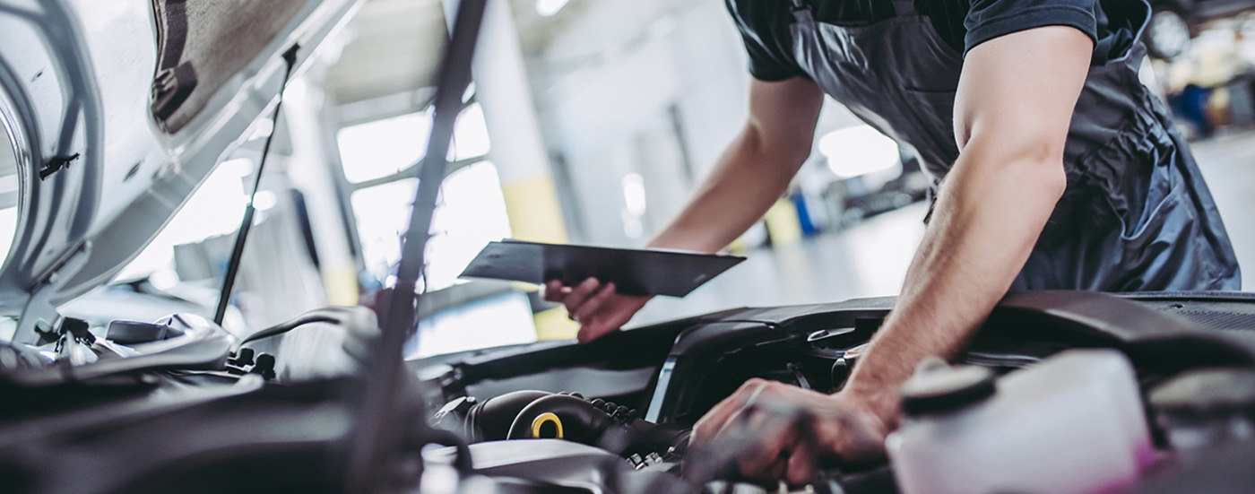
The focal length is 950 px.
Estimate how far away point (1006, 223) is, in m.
0.692
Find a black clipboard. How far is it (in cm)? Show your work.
Position in the image: (599, 267)
Endpoints: (471, 262), (740, 262)
Size in the image = 740 - 471 = 269 px
True size ≈ 29.0 cm
Depth = focal length * true size / size in the image = 950 * 29.0 / 269 = 102.4 cm
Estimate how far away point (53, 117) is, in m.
0.760
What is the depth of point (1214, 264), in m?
1.040
